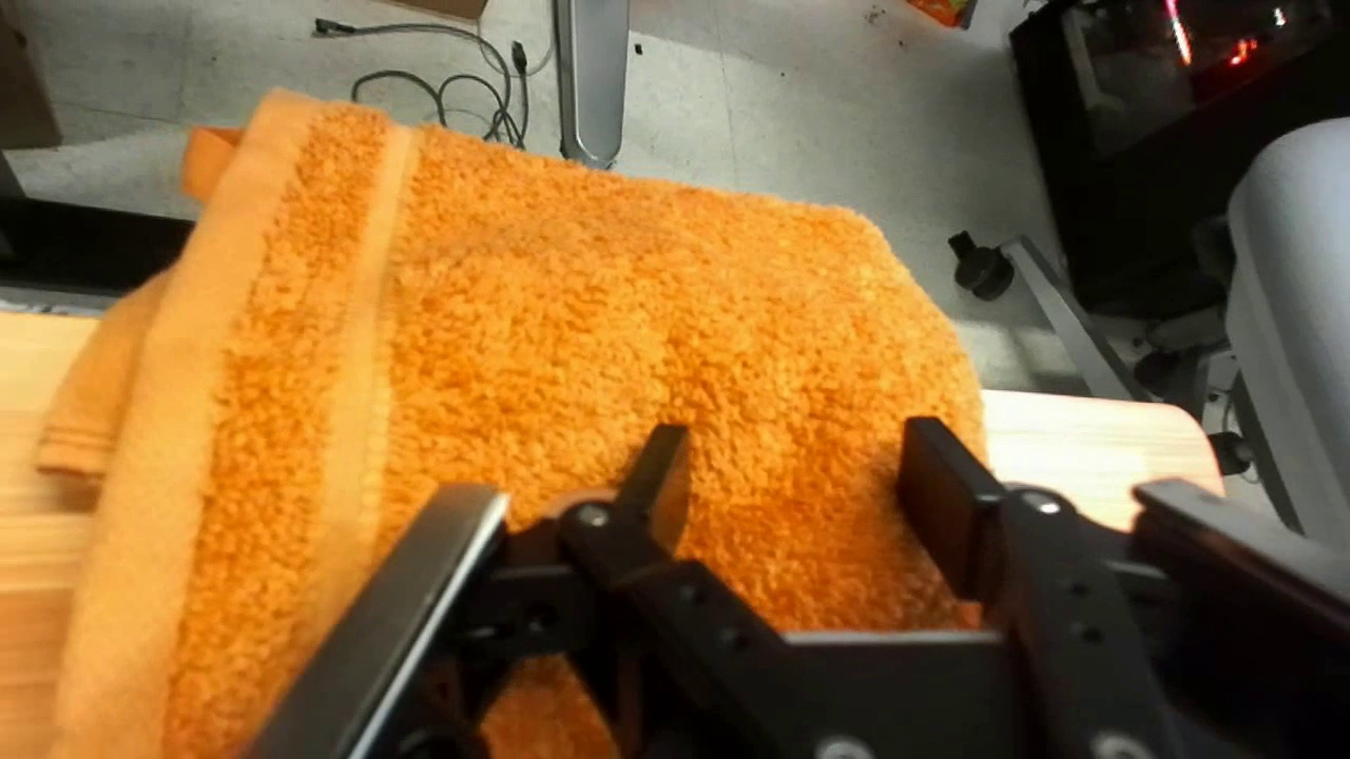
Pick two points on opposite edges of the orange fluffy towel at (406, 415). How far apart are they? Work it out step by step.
Real size ≈ 17.4 cm
Opposite edges: (46, 436), (976, 382)
Apparent size = √((976 − 46)² + (436 − 382)²) = 932 px
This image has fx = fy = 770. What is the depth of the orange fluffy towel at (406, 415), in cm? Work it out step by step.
Depth = focal length × real size ÷ apparent size = 770 × 17.4 ÷ 932 = 14.4 cm
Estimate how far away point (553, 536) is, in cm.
11.6
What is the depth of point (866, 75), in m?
1.22
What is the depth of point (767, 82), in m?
1.12
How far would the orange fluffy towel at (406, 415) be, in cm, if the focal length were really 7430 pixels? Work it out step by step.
Depth = focal length × real size ÷ apparent size = 7430 × 17.4 ÷ 932 = 138.7 cm
